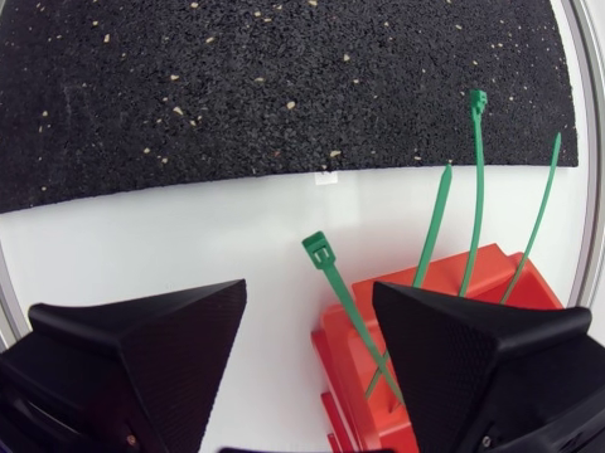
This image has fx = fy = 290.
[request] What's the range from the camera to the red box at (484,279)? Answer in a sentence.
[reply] Seen from the camera, the red box at (484,279) lies at a depth of 0.139 m.
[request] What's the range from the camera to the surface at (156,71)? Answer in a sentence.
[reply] Seen from the camera, the surface at (156,71) lies at a depth of 0.133 m.
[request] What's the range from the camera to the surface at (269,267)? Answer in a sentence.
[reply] Seen from the camera, the surface at (269,267) lies at a depth of 0.185 m.
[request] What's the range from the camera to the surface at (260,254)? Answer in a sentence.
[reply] Seen from the camera, the surface at (260,254) lies at a depth of 0.182 m.
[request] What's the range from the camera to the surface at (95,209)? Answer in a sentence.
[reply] Seen from the camera, the surface at (95,209) lies at a depth of 0.152 m.
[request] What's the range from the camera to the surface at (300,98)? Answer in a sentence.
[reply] Seen from the camera, the surface at (300,98) lies at a depth of 0.152 m.
